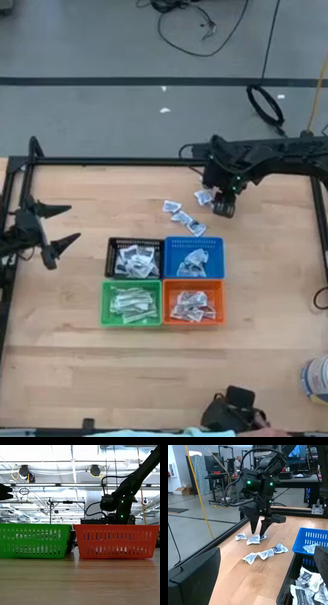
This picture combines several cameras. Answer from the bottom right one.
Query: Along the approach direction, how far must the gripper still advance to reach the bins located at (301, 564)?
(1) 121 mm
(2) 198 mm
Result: (2)
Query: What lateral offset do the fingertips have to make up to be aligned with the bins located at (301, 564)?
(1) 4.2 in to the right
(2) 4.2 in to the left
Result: (1)
